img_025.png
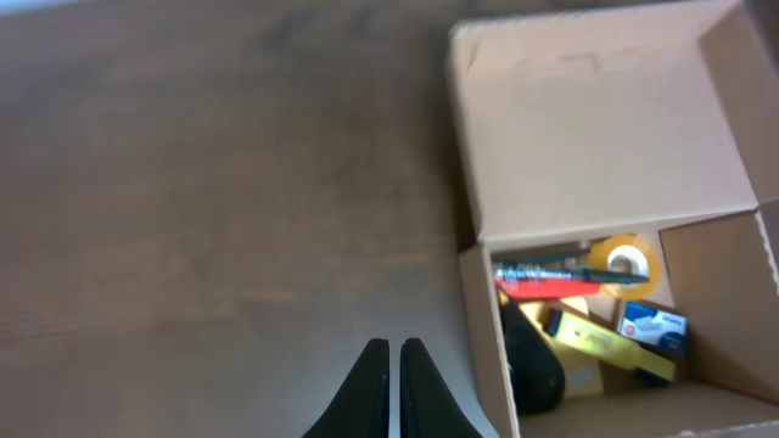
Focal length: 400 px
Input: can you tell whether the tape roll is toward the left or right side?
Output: right
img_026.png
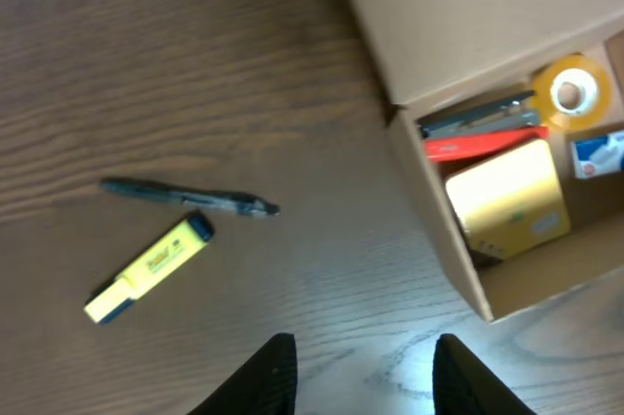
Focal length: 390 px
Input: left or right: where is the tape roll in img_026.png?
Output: right
